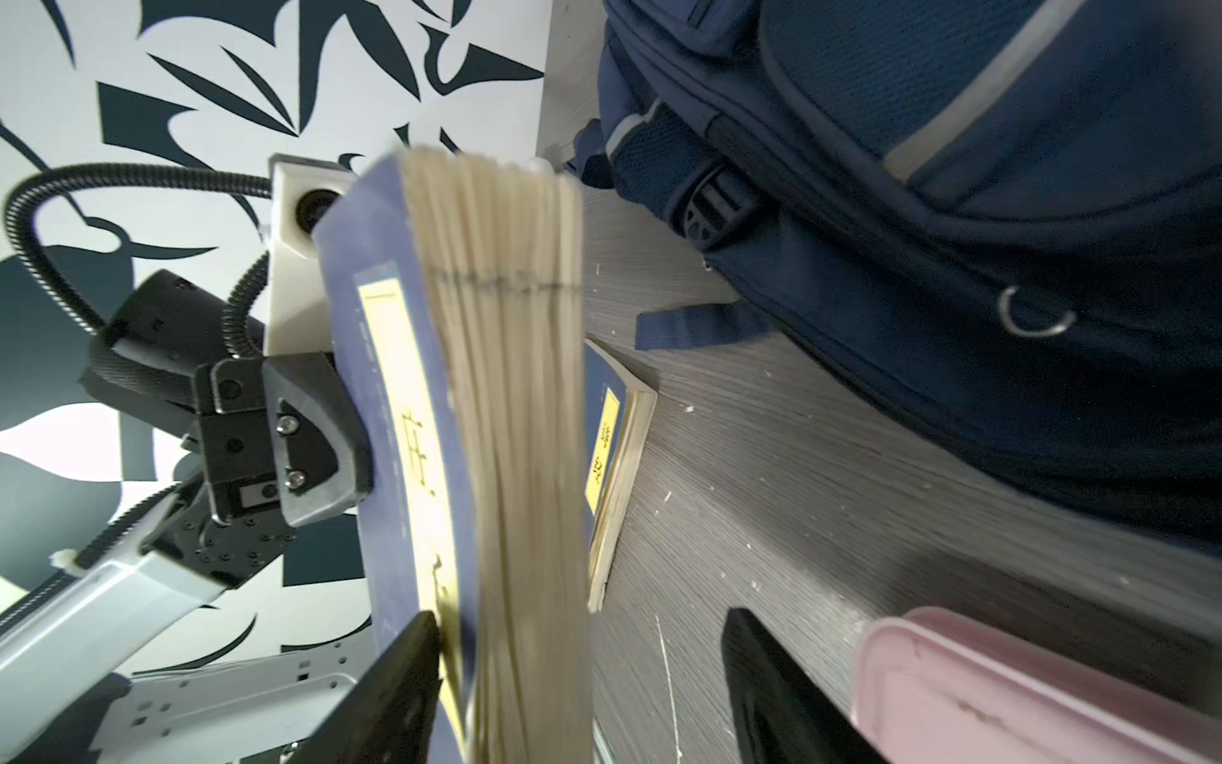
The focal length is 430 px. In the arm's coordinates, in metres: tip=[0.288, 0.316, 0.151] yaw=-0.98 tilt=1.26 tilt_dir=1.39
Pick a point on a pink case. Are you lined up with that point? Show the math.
Pink case: pixel (961, 693)
Where the gripper would land if lowered straight down: (931, 581)
Offset right in the picture ~ 0.017 m
Offset up in the picture ~ -0.022 m
Picture right, in the arm's axes = (cos(yaw), sin(yaw)) = (cos(-0.98), sin(-0.98)) = (0.557, -0.830)
Picture up, in the arm's axes = (-sin(yaw), cos(yaw)) = (0.830, 0.557)
Move = offset right * picture right + offset up * picture up = 0.017 * (0.557, -0.830) + (-0.022) * (0.830, 0.557) = (-0.009, -0.026) m
Target = tip + move = (0.288, 0.316) + (-0.009, -0.026) = (0.279, 0.290) m
Length of the move = sqrt((-0.009)**2 + (-0.026)**2) = 0.028 m
Lined up (within 0.02 m)? 0.028 >= 0.02, so no
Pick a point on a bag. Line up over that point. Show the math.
Bag: pixel (939, 176)
Where the gripper would land if lowered straight down: (931, 581)
Offset right in the picture ~ 0.053 m
Offset up in the picture ~ 0.093 m
Picture right, in the arm's axes = (cos(yaw), sin(yaw)) = (cos(-0.98), sin(-0.98)) = (0.557, -0.830)
Picture up, in the arm's axes = (-sin(yaw), cos(yaw)) = (0.830, 0.557)
Move = offset right * picture right + offset up * picture up = 0.053 * (0.557, -0.830) + 0.093 * (0.830, 0.557) = (0.107, 0.008) m
Target = tip + move = (0.288, 0.316) + (0.107, 0.008) = (0.395, 0.324) m
Length of the move = sqrt(0.107**2 + 0.008**2) = 0.107 m
Lined up already (within 0.02 m)? 0.107 >= 0.02, so no
